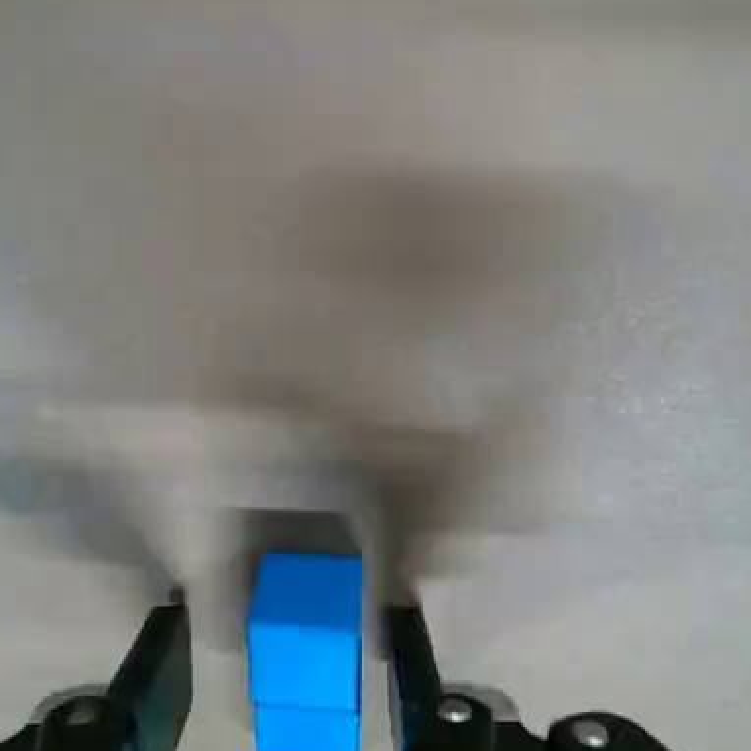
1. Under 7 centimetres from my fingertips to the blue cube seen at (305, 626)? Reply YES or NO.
YES
